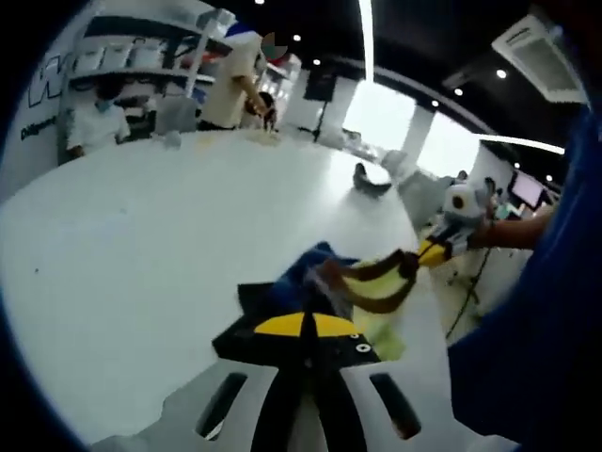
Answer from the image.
### Depth reading at point (191, 88)? I need it in inches.
63.4 inches

### Where along the depth axis is point (340, 175), counting from the camera? I need it in inches.
34.8 inches

### What distance separates point (377, 105) from the camera? I need it in inches.
164.5 inches

### Identify whichever of point (454, 243) and point (404, 93) lies farther from the camera.
point (404, 93)

### How far back from the lens is point (202, 297)? I need it in inches.
8.0 inches

